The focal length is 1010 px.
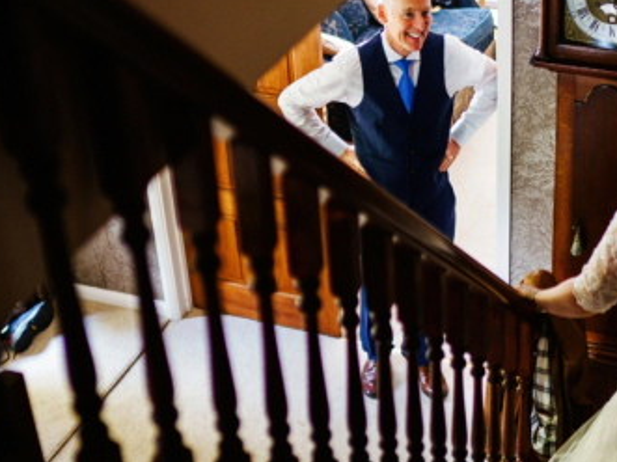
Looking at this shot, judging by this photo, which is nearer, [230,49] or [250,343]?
[230,49]

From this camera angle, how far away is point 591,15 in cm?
338

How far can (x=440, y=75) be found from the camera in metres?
3.82

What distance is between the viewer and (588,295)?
233 cm

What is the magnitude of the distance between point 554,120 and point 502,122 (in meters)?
0.22

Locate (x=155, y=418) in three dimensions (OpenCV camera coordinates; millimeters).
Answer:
(-180, 221, 1229)

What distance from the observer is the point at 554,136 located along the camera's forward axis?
3963 mm

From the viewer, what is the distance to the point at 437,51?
380 centimetres

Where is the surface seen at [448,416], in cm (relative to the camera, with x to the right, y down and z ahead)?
(55, 73, 399)

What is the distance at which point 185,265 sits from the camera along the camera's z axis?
4939 millimetres

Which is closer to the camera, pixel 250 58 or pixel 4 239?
pixel 4 239

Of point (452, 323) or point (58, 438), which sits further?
point (58, 438)

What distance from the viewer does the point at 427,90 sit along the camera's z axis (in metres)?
3.81

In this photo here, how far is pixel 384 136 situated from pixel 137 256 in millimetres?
2840

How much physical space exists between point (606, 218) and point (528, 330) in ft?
4.30

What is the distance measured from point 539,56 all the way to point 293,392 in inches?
70.0

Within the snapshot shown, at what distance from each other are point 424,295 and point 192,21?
634 mm

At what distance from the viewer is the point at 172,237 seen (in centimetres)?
483

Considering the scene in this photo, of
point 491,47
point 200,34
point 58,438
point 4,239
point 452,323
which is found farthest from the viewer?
point 491,47

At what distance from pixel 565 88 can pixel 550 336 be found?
4.21ft

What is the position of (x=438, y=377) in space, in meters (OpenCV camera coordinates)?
(0.26, 0.29, 1.98)

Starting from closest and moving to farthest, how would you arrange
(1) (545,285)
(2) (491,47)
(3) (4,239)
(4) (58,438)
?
(3) (4,239)
(1) (545,285)
(4) (58,438)
(2) (491,47)

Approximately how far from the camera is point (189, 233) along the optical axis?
1161 mm
